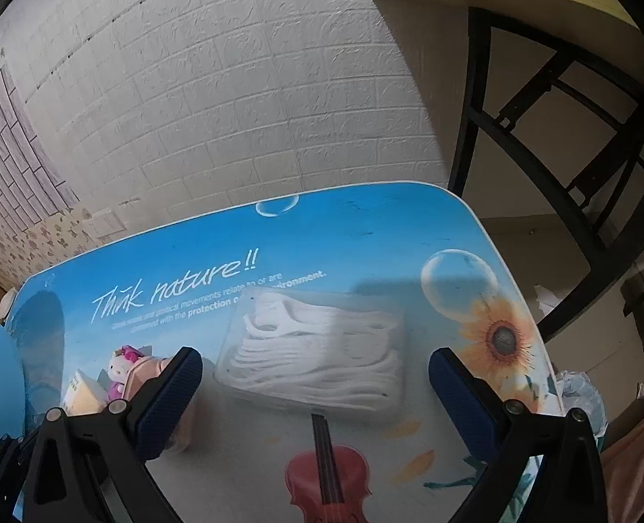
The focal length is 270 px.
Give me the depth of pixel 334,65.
Around 42.7 centimeters
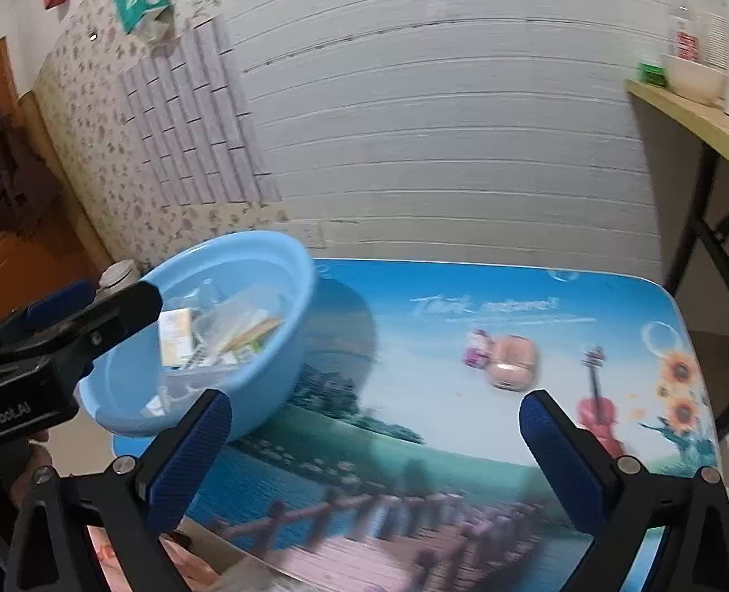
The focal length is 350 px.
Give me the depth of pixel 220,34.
Around 64.0 centimeters
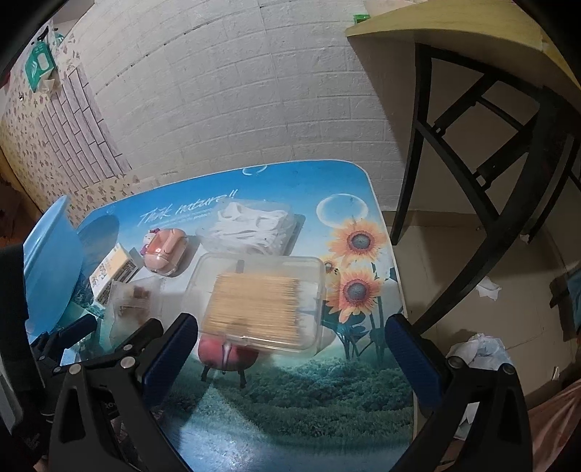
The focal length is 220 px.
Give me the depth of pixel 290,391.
Around 11.5 centimeters
